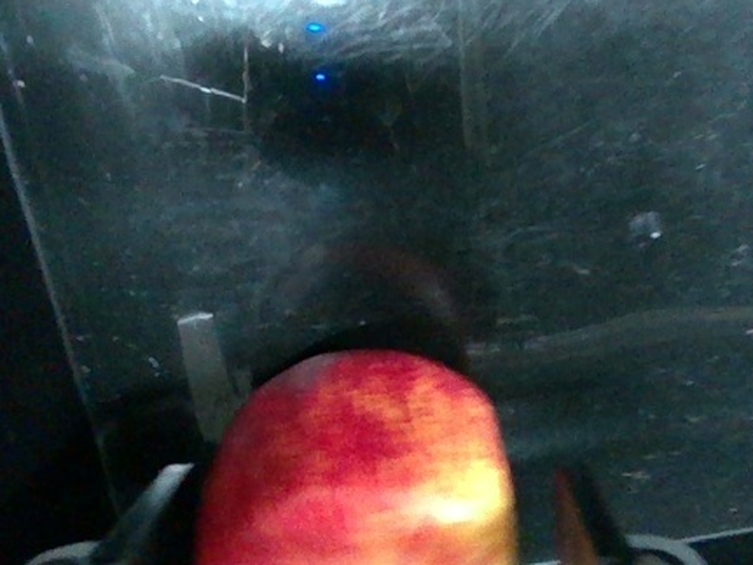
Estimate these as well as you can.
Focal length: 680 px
Straight-line range from the fingertips to the apple @ 360,502: 3.4 centimeters.
